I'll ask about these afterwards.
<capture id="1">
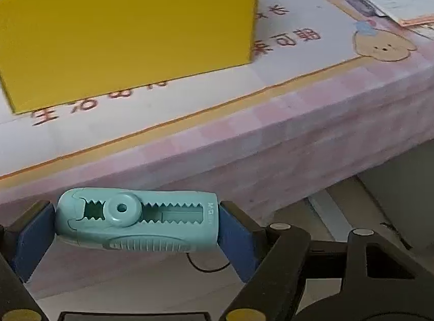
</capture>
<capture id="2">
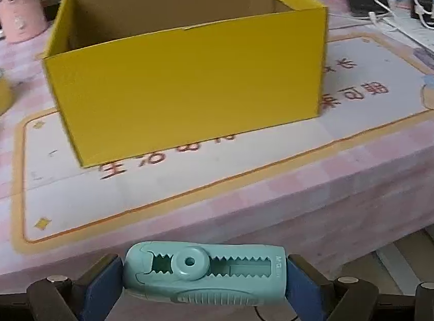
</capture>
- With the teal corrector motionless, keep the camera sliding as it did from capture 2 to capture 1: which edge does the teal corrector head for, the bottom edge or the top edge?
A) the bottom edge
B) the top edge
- B
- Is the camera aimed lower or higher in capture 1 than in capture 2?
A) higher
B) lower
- B
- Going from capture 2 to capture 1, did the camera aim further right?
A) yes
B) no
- A
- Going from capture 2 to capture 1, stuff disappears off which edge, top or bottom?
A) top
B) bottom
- A
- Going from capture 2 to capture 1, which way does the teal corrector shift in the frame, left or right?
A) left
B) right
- A
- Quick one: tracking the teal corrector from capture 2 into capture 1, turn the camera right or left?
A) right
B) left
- B
